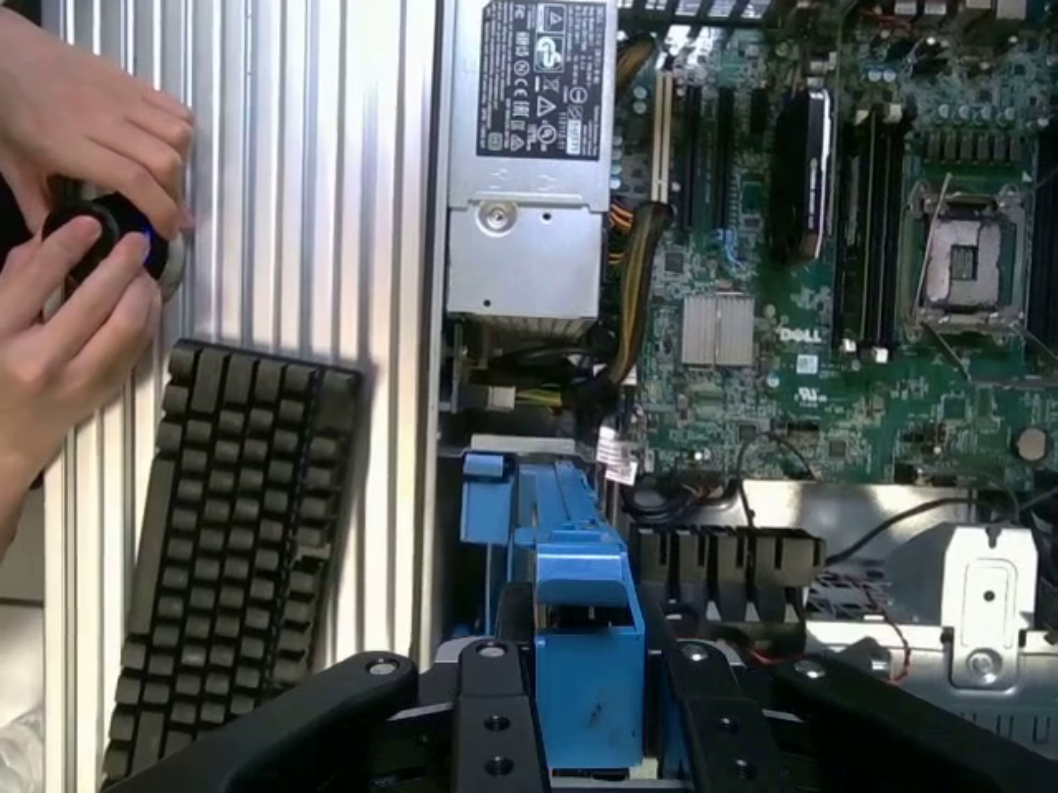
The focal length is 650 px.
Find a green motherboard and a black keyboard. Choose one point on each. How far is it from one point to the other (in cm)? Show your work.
Green motherboard: at (931, 405), depth ≈ 41.5 cm
Black keyboard: at (255, 433), depth ≈ 41.2 cm
Gap across the image ≈ 43.3 cm
Depth gap = 41.5 − 41.2 = 0.3 cm
Straight-line distance = √(gap across the image² + depth gap²) = √(43.3² + 0.3²) = 43.3 cm
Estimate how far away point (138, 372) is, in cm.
44.4
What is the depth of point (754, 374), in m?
0.42
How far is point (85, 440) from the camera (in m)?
0.45
